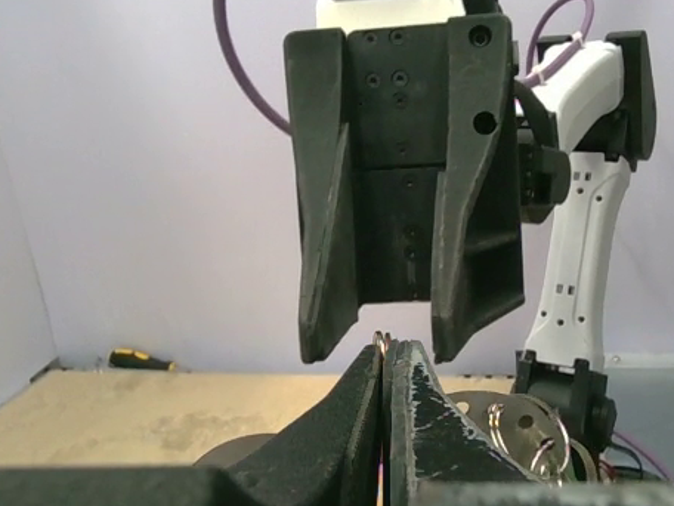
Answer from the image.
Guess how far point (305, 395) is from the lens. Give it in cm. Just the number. 86.4
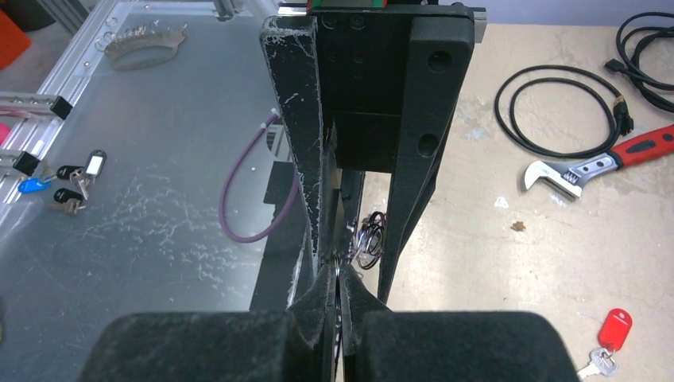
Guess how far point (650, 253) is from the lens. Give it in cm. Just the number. 40.0
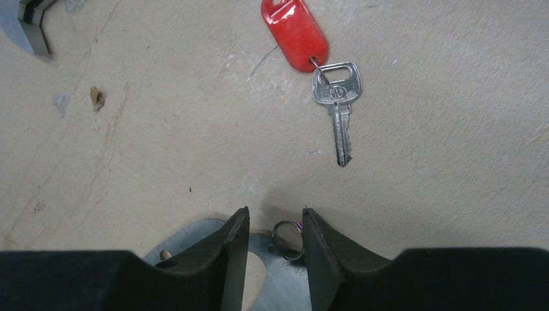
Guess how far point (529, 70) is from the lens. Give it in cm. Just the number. 12.7
